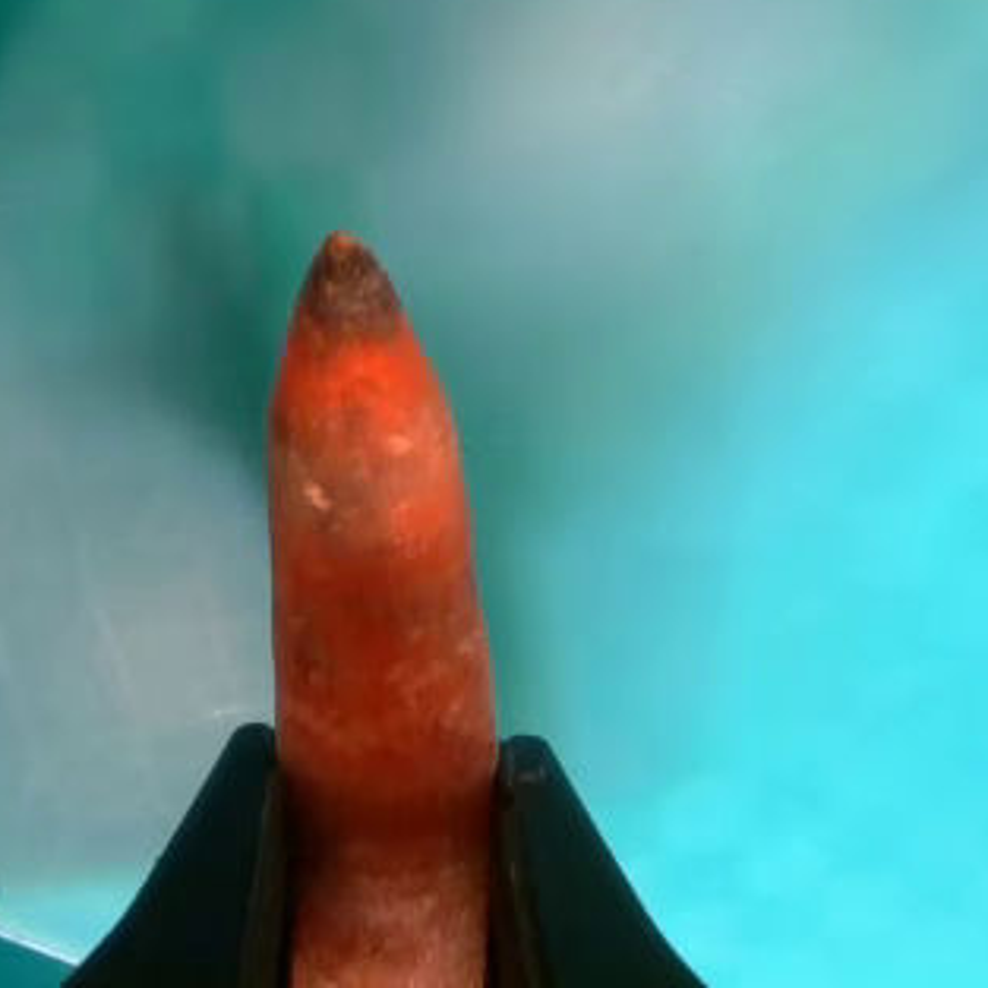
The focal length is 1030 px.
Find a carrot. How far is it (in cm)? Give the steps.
Position in the image: (383, 670)
Opposite edges: (276, 615), (478, 607)
Size in pixels = √((478 - 276)² + (615 - 607)²) = 202 px
True size ≈ 1.6 cm
Depth = focal length × true size / size in pixels = 1030 × 1.6 / 202 = 8.2 cm
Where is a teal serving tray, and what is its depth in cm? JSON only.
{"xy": [853, 162], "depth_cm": 10.7}
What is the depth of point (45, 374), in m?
0.11
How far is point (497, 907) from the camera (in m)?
0.08
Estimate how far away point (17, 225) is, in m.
0.10
